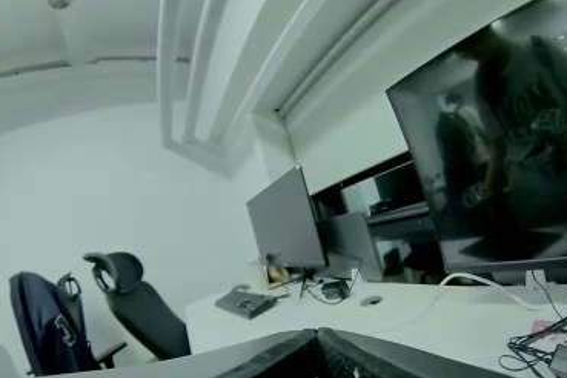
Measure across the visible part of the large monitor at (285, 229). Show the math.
Real span ≈ 36.0 cm
Endpoints: (274, 183), (295, 268)
Span in pixels = √((295 - 274)² + (268 - 183)²) = 88 px
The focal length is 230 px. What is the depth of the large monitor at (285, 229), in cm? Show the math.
Depth = focal length × real span / span in pixels = 230 × 36.0 / 88 = 94.1 cm
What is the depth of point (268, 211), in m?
1.029
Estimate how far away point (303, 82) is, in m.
1.149
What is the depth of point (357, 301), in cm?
65.8
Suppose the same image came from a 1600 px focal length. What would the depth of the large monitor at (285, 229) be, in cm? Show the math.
Depth = focal length × real span / span in pixels = 1600 × 36.0 / 88 = 654.5 cm
